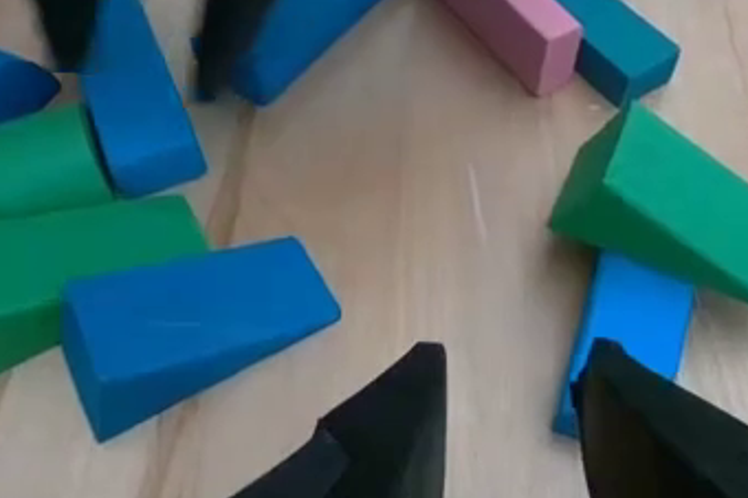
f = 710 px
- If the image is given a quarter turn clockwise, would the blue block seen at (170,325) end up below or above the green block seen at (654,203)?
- Above.
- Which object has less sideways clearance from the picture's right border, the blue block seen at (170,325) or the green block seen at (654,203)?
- The green block.
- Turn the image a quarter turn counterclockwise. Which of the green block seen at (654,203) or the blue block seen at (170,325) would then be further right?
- The blue block.
